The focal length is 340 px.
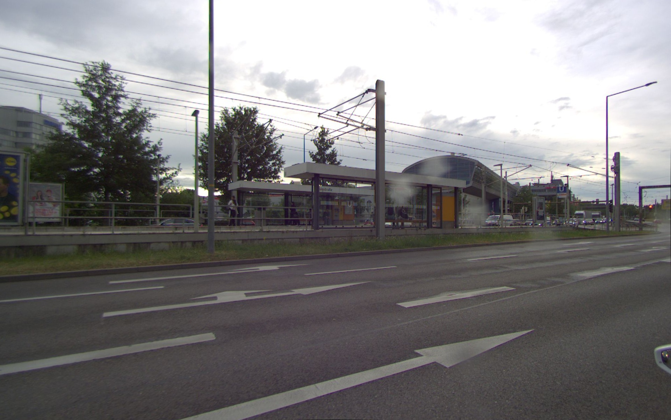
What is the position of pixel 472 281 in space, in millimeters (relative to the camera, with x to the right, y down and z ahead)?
(2940, 1448, 7538)

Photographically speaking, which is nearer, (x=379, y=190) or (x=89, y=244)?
(x=89, y=244)

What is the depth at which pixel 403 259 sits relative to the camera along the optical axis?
10.7 m

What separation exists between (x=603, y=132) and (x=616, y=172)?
6317mm

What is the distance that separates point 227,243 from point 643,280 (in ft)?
37.2

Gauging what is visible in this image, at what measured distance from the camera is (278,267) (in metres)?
8.90

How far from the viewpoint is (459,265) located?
977cm

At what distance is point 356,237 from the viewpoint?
46.0 ft

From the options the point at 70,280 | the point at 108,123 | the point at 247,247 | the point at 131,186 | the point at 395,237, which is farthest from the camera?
the point at 131,186

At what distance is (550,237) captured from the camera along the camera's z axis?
21.0m

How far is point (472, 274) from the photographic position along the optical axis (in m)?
8.39

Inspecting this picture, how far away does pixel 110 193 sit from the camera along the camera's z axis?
35.9m

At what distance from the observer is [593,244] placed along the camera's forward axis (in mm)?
16516

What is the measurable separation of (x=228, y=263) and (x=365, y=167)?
8.38m

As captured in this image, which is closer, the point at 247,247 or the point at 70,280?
the point at 70,280

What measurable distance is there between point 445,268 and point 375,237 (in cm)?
597

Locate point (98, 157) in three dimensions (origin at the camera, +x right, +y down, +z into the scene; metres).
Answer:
(-18.63, -4.12, 26.76)

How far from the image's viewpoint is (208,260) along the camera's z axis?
9.42 meters

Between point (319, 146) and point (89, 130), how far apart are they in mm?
23135

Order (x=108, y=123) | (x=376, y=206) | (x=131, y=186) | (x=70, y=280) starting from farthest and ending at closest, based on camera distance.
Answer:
(x=131, y=186)
(x=108, y=123)
(x=376, y=206)
(x=70, y=280)

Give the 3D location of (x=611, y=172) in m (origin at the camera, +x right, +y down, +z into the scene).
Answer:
(26.02, -3.66, 32.79)

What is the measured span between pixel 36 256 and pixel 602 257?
1738 centimetres
